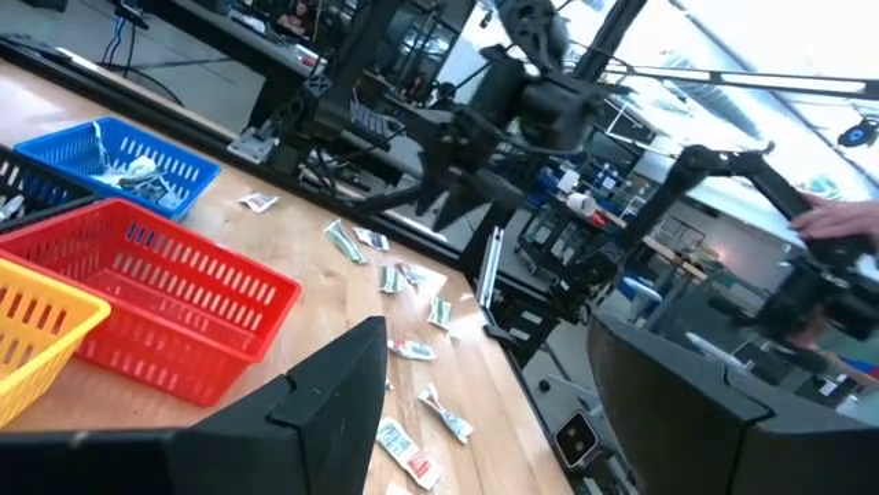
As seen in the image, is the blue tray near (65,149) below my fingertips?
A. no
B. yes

A. no

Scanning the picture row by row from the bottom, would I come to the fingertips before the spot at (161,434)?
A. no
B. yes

A. no

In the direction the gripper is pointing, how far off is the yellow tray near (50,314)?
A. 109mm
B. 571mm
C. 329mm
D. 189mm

A. 109mm

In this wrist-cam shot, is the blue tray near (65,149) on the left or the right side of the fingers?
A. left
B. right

A. left

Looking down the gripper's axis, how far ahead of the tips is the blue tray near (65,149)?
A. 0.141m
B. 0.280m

B. 0.280m

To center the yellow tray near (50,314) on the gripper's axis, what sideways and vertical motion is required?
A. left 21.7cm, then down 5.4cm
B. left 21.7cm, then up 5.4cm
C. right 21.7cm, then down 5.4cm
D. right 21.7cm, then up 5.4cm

A. left 21.7cm, then down 5.4cm

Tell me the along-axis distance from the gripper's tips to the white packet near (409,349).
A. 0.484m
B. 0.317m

B. 0.317m

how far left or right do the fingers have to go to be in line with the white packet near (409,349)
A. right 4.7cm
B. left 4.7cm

B. left 4.7cm

